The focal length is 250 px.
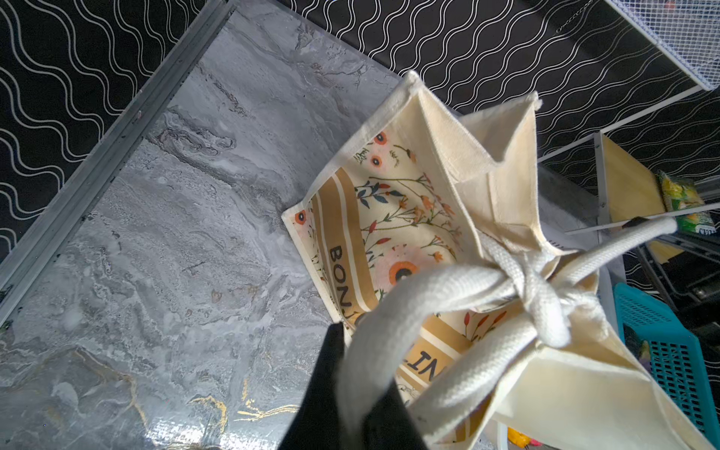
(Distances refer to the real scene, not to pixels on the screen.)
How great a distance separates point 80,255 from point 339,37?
0.579 metres

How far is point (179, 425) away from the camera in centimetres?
28.7

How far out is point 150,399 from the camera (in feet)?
0.931

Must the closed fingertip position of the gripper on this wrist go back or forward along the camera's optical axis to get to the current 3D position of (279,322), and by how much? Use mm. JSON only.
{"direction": "forward", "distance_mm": 258}

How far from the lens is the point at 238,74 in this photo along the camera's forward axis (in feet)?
1.424

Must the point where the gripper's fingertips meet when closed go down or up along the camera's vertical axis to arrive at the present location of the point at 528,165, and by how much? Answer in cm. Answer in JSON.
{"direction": "up", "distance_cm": 7.9}

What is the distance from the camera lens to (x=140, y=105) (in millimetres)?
392

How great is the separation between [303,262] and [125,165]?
267 millimetres

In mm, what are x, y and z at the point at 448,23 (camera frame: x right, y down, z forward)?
(188, -348, 500)

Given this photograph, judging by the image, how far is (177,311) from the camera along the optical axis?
0.314 meters

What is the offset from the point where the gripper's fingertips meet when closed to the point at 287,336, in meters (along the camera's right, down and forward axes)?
(-0.092, 0.112, 0.257)

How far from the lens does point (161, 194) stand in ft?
1.125

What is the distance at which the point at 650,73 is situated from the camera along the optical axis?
48.2 cm

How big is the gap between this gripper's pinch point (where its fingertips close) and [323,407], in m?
0.032

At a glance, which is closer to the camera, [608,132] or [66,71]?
[66,71]

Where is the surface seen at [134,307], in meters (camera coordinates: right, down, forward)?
(-0.261, 0.107, 0.300)

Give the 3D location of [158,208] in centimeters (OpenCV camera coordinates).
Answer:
(-26.0, -0.3, 33.7)

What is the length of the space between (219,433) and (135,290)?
7.41 inches

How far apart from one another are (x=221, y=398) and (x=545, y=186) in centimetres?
81.1

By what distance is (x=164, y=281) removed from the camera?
0.318m

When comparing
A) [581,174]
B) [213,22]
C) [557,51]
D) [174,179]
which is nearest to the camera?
[174,179]

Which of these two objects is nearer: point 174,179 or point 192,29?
point 174,179

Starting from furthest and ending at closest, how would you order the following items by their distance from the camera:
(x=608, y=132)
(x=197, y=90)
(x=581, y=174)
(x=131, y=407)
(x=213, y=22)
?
(x=581, y=174)
(x=608, y=132)
(x=213, y=22)
(x=197, y=90)
(x=131, y=407)

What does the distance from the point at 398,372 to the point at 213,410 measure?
24.1cm

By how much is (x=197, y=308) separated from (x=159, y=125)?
0.250 meters

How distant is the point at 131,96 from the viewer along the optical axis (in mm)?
402

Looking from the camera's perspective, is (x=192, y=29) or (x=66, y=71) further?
(x=192, y=29)
